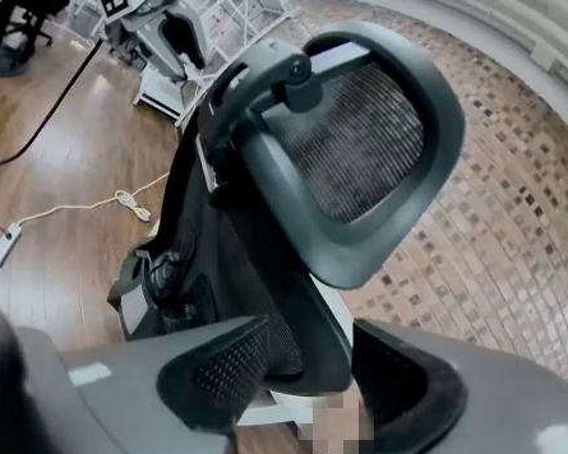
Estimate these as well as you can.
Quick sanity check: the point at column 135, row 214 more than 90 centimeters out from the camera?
yes
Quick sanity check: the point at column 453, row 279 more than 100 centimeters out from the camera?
no
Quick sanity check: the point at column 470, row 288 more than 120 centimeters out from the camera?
no
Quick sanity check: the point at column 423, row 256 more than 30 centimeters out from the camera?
yes
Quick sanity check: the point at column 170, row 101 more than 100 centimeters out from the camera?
yes
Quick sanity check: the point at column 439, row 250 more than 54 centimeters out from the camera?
yes
